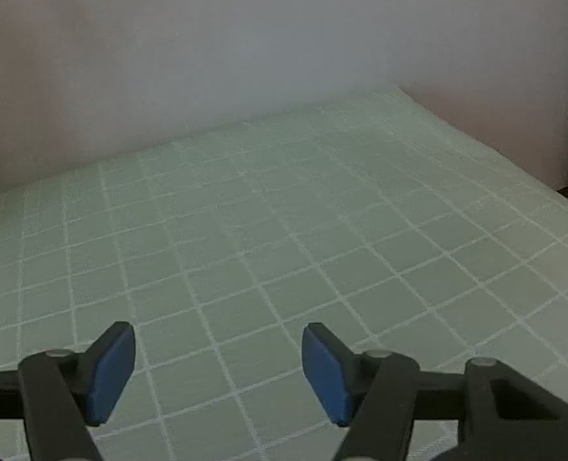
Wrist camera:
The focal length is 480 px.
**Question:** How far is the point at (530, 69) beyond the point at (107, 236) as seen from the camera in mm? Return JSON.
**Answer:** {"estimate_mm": 284}

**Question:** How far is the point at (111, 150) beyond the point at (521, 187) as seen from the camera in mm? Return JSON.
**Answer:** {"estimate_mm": 117}

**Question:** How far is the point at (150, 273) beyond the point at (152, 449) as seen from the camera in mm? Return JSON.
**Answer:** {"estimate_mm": 104}

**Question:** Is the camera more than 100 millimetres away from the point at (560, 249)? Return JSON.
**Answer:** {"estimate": true}

